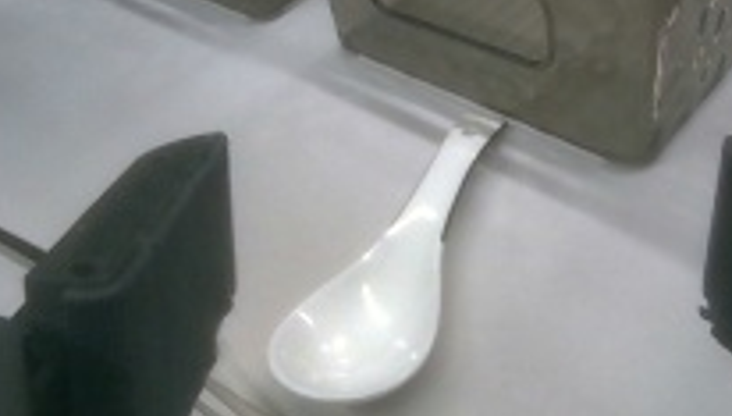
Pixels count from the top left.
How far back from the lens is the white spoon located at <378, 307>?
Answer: Roughly 0.233 meters.
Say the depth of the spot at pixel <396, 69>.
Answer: That's 0.319 meters.
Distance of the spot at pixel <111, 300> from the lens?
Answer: It's 0.068 meters away.
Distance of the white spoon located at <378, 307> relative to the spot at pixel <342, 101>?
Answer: I get 0.110 meters.
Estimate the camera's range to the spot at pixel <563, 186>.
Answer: 0.259 meters, roughly.
